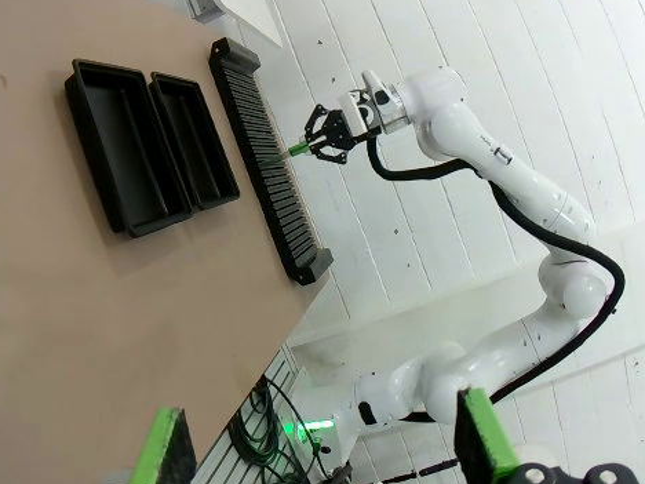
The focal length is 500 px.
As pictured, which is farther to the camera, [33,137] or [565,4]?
[565,4]

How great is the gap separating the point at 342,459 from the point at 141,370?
72.6cm

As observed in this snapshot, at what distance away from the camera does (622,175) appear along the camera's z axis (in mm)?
1854

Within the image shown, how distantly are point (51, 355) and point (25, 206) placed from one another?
121mm

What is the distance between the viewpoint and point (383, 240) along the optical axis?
208.2cm

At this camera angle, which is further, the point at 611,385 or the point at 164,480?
the point at 611,385

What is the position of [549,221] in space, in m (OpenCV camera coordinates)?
(0.405, -0.038, 0.829)

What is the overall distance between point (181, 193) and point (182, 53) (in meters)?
0.32

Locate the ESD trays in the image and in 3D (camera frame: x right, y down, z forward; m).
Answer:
(126, 144), at (-0.220, -0.110, 0.523)

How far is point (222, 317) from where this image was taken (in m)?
0.61

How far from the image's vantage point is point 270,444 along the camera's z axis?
879 mm

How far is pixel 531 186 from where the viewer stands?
0.83 m

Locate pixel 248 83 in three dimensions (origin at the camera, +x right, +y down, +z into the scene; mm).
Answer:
(-151, -322, 975)

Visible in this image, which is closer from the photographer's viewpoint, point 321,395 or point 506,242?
point 321,395

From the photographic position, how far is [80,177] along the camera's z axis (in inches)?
17.14

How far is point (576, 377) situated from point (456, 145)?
5.569ft

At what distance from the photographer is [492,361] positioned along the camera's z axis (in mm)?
888

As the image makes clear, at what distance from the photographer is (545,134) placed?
6.229ft
